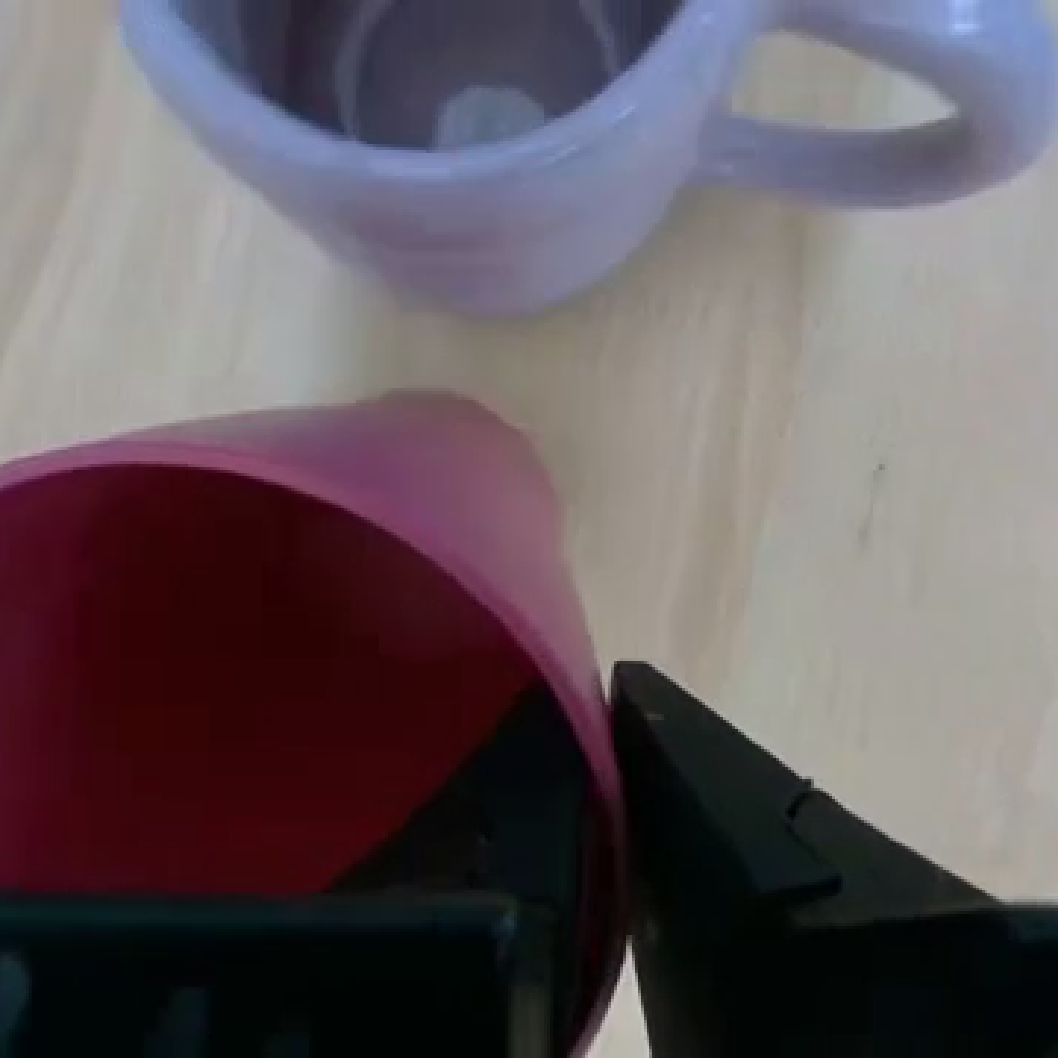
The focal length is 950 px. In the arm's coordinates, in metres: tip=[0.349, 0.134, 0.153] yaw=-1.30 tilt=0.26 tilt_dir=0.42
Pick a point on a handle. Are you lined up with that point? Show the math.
Handle: pixel (977, 45)
Spot straight below the gripper: (567, 556)
Gap right in the picture ≈ 0.046 m
Gap up in the picture ≈ 0.077 m
Picture right, in the arm's axes = (cos(yaw), sin(yaw)) = (cos(-1.30), sin(-1.30)) = (0.267, -0.964)
Picture up, in the arm's axes = (-sin(yaw), cos(yaw)) = (0.964, 0.267)
Move = gap right × picture right + gap up × picture up = 0.046 × (0.267, -0.964) + 0.077 × (0.964, 0.267) = (0.087, -0.024) m
Goal = tip + move = (0.349, 0.134) + (0.087, -0.024) = (0.436, 0.110) m
Distance to move = √(0.087² + (-0.024)²) = 0.090 m
Lined up (within 0.02 m)? 0.090 ≥ 0.02, so no
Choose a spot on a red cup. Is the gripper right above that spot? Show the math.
Red cup: pixel (160, 662)
Spot straight below the gripper: (567, 556)
Gap right in the picture ≈ -0.065 m
Gap up in the picture ≈ -0.003 m
Picture right, in the arm's axes = (cos(yaw), sin(yaw)) = (cos(-1.30), sin(-1.30)) = (0.267, -0.964)
Picture up, in the arm's axes = (-sin(yaw), cos(yaw)) = (0.964, 0.267)
Move = gap right × picture right + gap up × picture up = -0.065 × (0.267, -0.964) + (-0.003) × (0.964, 0.267) = (-0.020, 0.062) m
Goal = tip + move = (0.349, 0.134) + (-0.020, 0.062) = (0.329, 0.196) m
Distance to move = √((-0.020)² + 0.062²) = 0.065 m
Lined up (within 0.02 m)? 0.065 ≥ 0.02, so no
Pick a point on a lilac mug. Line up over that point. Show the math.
Lilac mug: pixel (427, 186)
Spot straight below the gripper: (567, 556)
Gap right in the picture ≈ -0.019 m
Gap up in the picture ≈ 0.059 m
Picture right, in the arm's axes = (cos(yaw), sin(yaw)) = (cos(-1.30), sin(-1.30)) = (0.267, -0.964)
Picture up, in the arm's axes = (-sin(yaw), cos(yaw)) = (0.964, 0.267)
Move = gap right × picture right + gap up × picture up = -0.019 × (0.267, -0.964) + 0.059 × (0.964, 0.267) = (0.052, 0.034) m
Goal = tip + move = (0.349, 0.134) + (0.052, 0.034) = (0.401, 0.168) m
Distance to move = √(0.052² + 0.034²) = 0.062 m
Lined up to begin with (within 0.02 m)? 0.062 ≥ 0.02, so no
